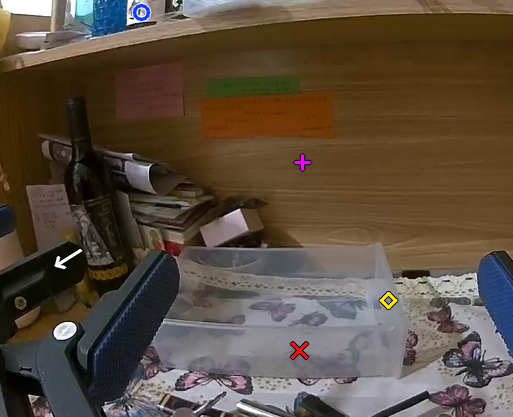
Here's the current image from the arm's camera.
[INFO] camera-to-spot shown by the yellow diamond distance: 35.1 cm
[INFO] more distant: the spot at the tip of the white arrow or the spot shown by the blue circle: The spot shown by the blue circle
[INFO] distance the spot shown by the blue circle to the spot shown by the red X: 37.0 cm
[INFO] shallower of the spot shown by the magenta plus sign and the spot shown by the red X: The spot shown by the red X
